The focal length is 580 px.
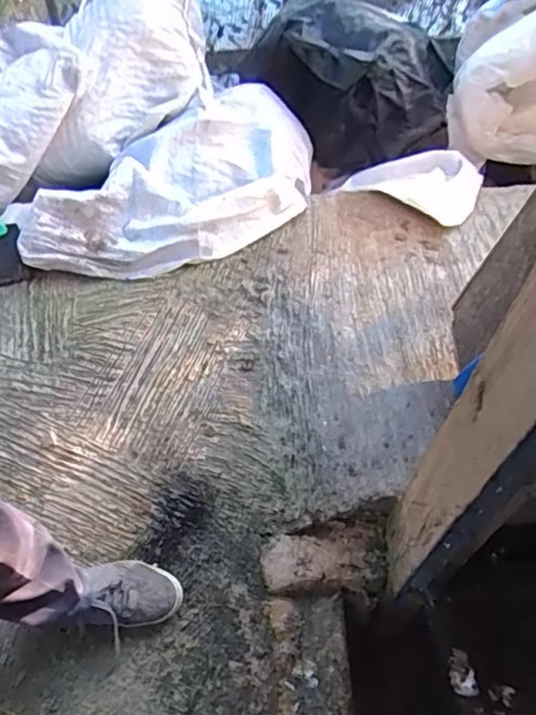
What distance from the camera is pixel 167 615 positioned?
2.873 ft

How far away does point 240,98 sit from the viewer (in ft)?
4.82

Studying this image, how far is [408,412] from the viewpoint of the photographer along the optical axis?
3.261 feet

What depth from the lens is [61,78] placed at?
1302 mm

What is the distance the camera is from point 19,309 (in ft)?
3.90

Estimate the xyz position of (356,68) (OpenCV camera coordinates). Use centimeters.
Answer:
(18.4, -61.9, 145.9)

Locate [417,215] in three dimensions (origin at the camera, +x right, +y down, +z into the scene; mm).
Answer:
(301, -278, 1323)

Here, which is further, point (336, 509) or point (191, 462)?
point (191, 462)

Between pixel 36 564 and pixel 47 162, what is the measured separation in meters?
0.95

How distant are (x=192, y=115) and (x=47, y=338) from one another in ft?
1.80

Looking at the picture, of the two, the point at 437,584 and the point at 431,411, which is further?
the point at 431,411

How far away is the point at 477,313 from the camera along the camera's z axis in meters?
0.94

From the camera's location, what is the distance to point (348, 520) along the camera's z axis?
0.96 m

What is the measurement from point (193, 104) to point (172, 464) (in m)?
0.76

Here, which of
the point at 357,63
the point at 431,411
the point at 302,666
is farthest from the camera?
the point at 357,63

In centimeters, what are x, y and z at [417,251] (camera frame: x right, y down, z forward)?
(29.1, -19.7, 126.0)

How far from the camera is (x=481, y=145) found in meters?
1.56

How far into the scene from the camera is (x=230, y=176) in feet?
4.23

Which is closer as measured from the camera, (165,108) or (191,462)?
(191,462)

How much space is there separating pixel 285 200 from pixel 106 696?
1.01m

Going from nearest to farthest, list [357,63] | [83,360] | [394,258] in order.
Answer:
[83,360]
[394,258]
[357,63]

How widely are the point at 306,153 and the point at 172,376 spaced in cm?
68.8

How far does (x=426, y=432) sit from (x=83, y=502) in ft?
1.98
